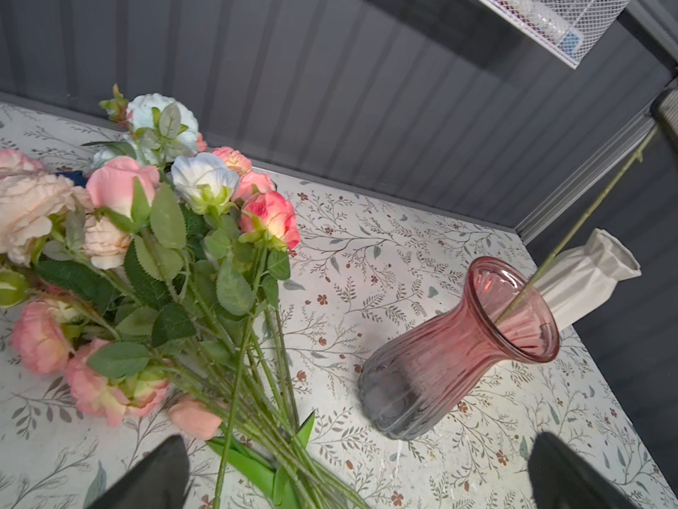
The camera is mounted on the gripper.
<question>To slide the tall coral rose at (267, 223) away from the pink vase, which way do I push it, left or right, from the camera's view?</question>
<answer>left</answer>
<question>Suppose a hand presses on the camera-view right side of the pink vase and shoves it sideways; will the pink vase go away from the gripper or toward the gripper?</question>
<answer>toward the gripper</answer>
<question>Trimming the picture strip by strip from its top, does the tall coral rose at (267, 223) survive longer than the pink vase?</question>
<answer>no</answer>
